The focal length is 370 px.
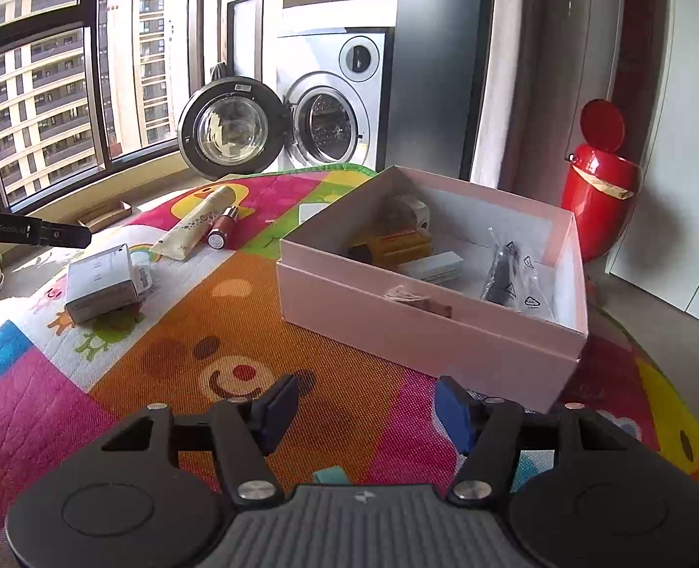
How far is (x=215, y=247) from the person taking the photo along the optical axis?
35.3 cm

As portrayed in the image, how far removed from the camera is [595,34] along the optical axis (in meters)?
0.82

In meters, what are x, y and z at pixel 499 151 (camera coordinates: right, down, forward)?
(0.473, -0.427, 1.043)

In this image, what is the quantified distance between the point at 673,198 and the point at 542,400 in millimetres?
1469

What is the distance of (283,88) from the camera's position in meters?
1.49

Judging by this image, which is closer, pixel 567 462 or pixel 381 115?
pixel 567 462

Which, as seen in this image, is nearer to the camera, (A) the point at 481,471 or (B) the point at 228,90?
(A) the point at 481,471

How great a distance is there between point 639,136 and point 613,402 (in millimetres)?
1494

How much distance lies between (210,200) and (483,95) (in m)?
0.98

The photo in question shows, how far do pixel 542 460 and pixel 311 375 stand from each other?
15.2 cm

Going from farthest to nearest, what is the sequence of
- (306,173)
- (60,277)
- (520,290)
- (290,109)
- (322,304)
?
(290,109) > (306,173) > (60,277) > (520,290) > (322,304)

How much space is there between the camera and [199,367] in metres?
0.23

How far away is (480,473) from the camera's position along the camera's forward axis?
60mm

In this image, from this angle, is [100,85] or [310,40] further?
[100,85]

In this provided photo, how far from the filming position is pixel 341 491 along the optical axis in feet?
0.18

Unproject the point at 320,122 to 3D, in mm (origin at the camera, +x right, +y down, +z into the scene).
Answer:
(-137, -742, 1570)

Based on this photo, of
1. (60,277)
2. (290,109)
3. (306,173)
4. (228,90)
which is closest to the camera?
(60,277)

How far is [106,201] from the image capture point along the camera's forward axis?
1701mm

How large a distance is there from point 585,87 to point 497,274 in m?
1.19

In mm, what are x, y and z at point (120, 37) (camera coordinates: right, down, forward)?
(-1345, -1438, 1446)

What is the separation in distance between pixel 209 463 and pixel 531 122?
1.38 meters

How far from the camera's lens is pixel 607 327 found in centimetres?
26.9

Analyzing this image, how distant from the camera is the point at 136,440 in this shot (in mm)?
69
